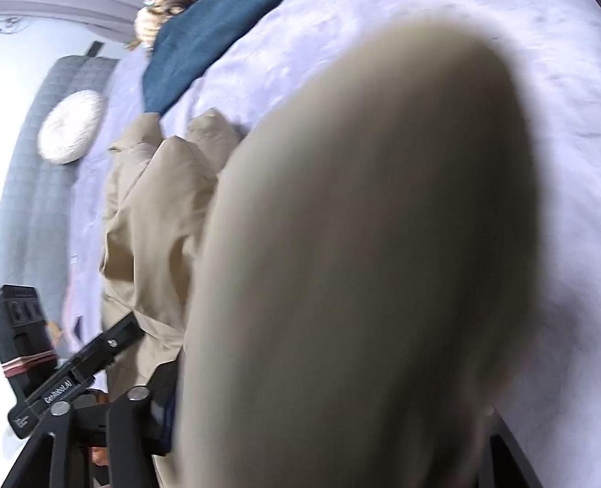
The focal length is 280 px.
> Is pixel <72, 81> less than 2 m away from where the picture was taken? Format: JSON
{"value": true}
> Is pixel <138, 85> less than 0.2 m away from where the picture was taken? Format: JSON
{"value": false}
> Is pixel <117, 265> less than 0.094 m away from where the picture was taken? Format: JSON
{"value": false}
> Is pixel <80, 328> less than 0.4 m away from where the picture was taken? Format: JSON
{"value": false}
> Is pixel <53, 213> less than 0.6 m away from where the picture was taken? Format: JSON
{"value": false}
